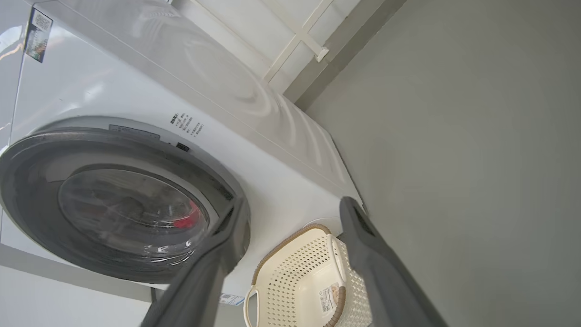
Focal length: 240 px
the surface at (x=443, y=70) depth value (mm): 686
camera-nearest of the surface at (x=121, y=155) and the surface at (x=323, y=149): surface at (x=121, y=155)
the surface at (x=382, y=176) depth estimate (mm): 660
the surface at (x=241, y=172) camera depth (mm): 466
